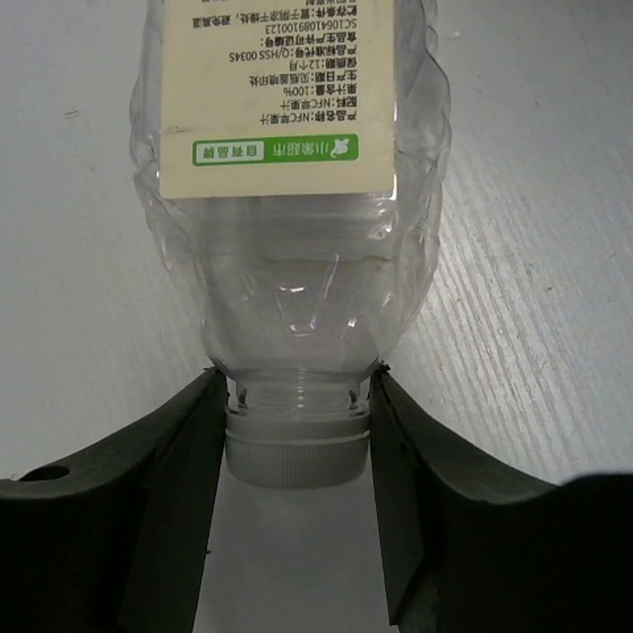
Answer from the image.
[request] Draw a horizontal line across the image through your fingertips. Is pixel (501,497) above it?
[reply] No.
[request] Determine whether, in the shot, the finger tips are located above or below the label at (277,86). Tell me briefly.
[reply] In the shot, the finger tips are below the label at (277,86).
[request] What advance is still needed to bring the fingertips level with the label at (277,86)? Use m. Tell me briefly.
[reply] Close to 0.029 metres.
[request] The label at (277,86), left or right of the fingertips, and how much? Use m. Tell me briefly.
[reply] Just about 0.003 metres to the left.
